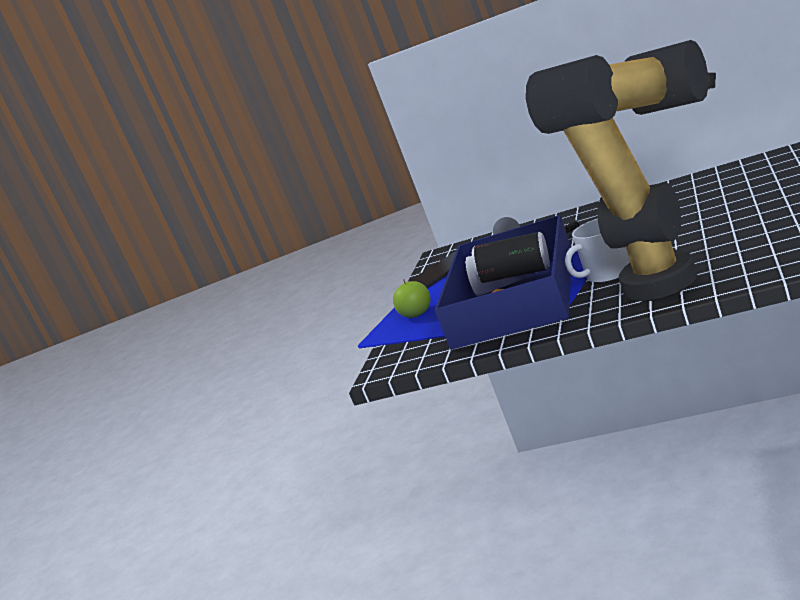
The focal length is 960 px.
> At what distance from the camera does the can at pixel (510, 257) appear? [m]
about 1.62 m
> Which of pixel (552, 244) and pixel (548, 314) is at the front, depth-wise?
pixel (548, 314)
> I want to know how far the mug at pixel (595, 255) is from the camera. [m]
about 1.58 m
